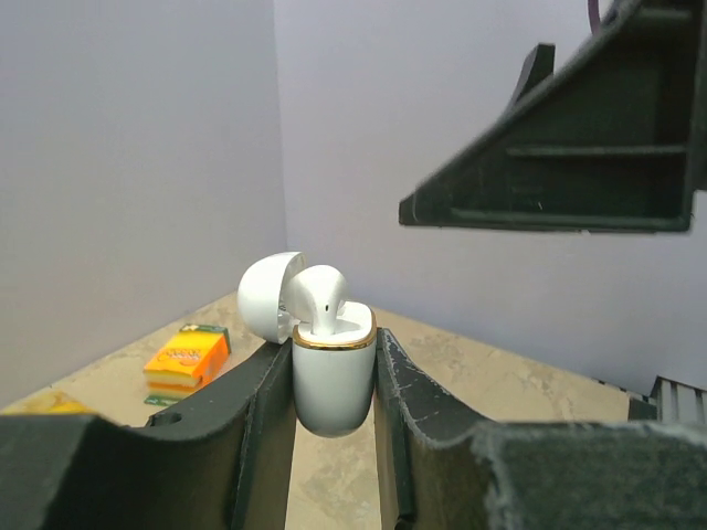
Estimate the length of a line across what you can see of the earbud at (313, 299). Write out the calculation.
Physical span ≈ 1.7 cm
Edges: (306, 321), (325, 265)
Span in the image = √((325 − 306)² + (321 − 265)²) = 59 px
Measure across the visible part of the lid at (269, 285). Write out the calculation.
Physical span ≈ 2.2 cm
Edges: (259, 335), (276, 254)
Span in the image = √((276 − 259)² + (335 − 254)²) = 83 px
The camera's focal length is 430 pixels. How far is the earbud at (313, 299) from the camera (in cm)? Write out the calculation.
Depth = focal length × physical span / span in the image = 430 × 1.7 / 59 = 12.4 cm
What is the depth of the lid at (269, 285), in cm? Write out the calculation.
Depth = focal length × physical span / span in the image = 430 × 2.2 / 83 = 11.4 cm
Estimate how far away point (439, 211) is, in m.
0.143
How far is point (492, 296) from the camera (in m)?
0.741
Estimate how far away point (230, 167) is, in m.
0.787
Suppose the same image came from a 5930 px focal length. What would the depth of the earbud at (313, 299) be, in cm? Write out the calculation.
Depth = focal length × physical span / span in the image = 5930 × 1.7 / 59 = 170.9 cm
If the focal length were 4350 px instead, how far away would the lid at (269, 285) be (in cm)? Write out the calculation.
Depth = focal length × physical span / span in the image = 4350 × 2.2 / 83 = 115.3 cm
